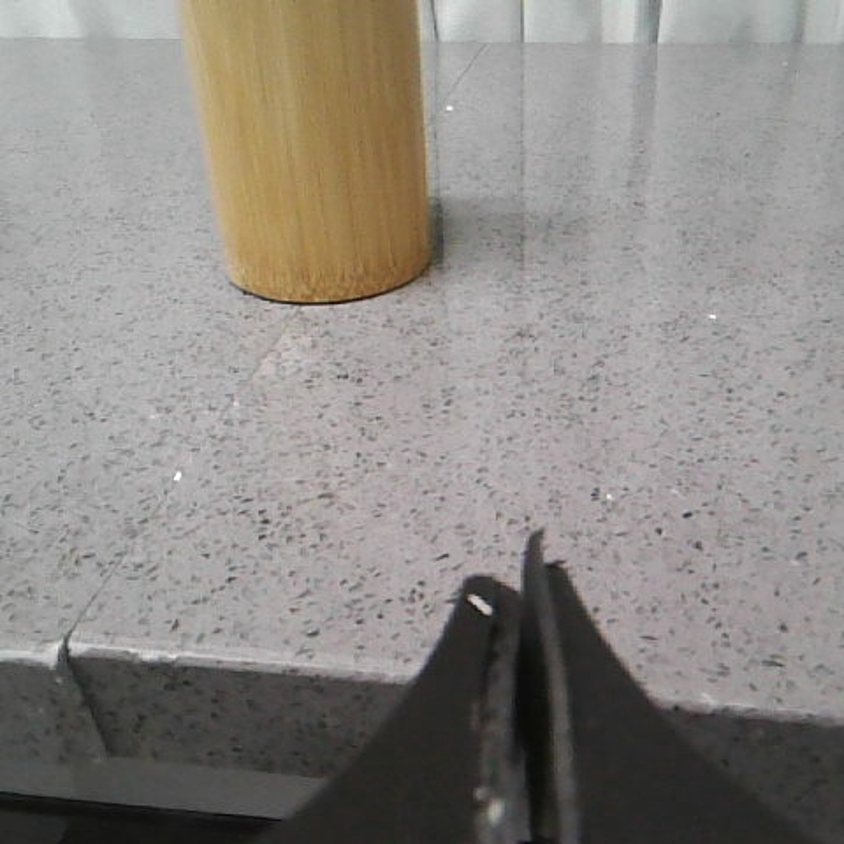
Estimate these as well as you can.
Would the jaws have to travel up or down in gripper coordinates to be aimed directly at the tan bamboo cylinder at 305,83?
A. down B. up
B
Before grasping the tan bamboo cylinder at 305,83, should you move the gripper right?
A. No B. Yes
A
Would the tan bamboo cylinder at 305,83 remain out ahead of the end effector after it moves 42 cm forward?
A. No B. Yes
A
